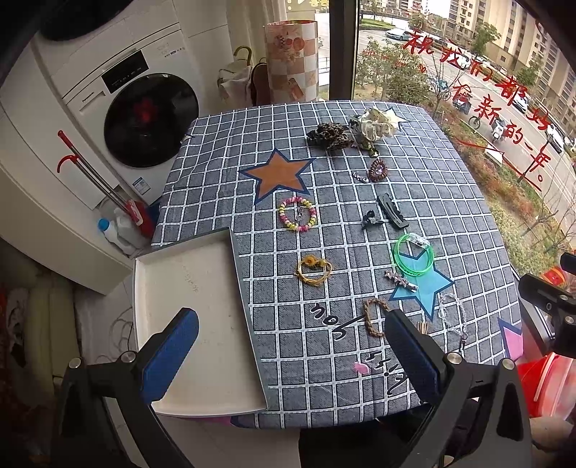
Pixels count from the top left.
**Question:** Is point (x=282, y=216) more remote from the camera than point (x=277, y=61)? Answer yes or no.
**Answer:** no

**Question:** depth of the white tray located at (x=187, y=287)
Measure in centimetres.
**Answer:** 35.3 cm

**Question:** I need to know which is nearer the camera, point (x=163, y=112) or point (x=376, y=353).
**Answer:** point (x=376, y=353)

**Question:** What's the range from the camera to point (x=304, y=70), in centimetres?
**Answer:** 60.5 cm

